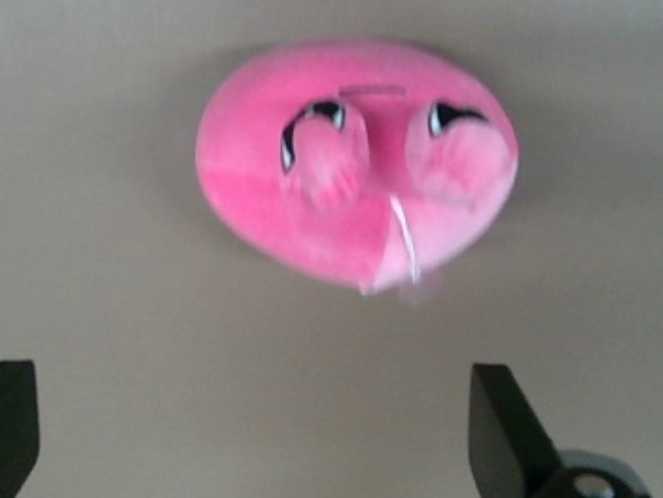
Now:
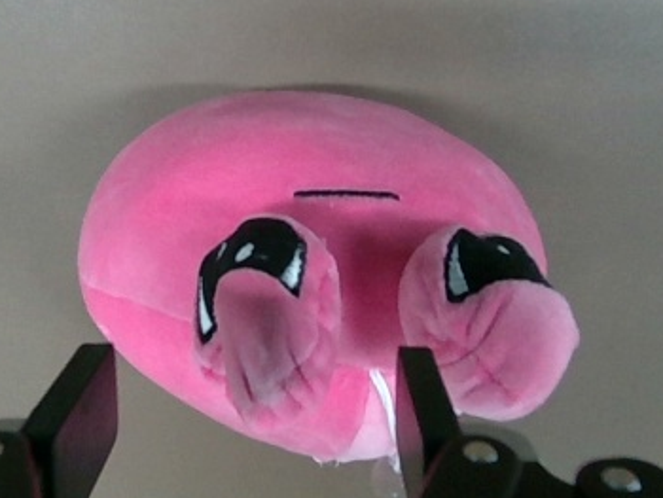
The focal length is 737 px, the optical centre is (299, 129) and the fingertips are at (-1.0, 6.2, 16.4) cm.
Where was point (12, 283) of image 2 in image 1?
[144, 191]
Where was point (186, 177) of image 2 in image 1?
[269, 87]
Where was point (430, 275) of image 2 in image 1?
[421, 126]
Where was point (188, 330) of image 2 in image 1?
[276, 179]
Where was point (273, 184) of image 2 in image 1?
[325, 86]
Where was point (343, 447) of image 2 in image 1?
[377, 263]
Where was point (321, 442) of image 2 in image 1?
[363, 261]
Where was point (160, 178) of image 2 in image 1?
[251, 90]
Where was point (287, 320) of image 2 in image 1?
[334, 146]
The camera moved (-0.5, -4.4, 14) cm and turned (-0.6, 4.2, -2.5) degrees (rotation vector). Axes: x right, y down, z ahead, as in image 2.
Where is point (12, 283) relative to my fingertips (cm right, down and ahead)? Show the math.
Match in image 1: (144, 191)
Lens distortion: small
With the camera's turn undone = (144, 191) rotated by (0.6, -4.2, 2.5) degrees = (84, 176)
Shift in y = 176 - 283 = -107 px
Pixels from centre = 176 - 129 = 47 px
Depth = (focal length · move down - pixels from centre · move ahead) / shift = (737 · (-4.4) - 47 · 14) / (-107) = (-3242.8 - 658) / (-107) = -3900.8 / (-107) = 36.5 cm
Right of the camera ≈ -14.3 cm
Down from the camera ≈ 7.7 cm
Offset = (right, down, depth) - fingertips = (-14.3, 7.7, 36.5) - (-1.0, 6.2, 16.4) = (-13.3, 1.5, 20.1) cm
Is that point where the fingertips would close? no
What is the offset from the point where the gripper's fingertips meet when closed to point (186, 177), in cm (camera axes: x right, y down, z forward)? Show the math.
Match in image 1: (269, 87)
Lens distortion: small
With the camera's turn undone = (269, 87) rotated by (0.6, -4.2, 2.5) degrees = (217, 77)
Shift in y = 77 - 177 = -100 px
Pixels from centre = 77 - 129 = -52 px
Depth = (focal length · move down - pixels from centre · move ahead) / shift = (737 · (-4.4) - (-52) · 14) / (-100) = (-3242.8 - (-728)) / (-100) = -2514.8 / (-100) = 25.1 cm
Right of the camera = (x - centre x) · depth / focal length = (186 - 299) · 25.1 / 737 = -3.8 cm
Down from the camera = (y - centre y) · depth / focal length = (177 - 129) · 25.1 / 737 = 1.6 cm
Offset = (right, down, depth) - fingertips = (-3.8, 1.6, 25.1) - (-1.0, 6.2, 16.4) = (-2.8, -4.6, 8.7) cm
Is that point where the fingertips would close? no
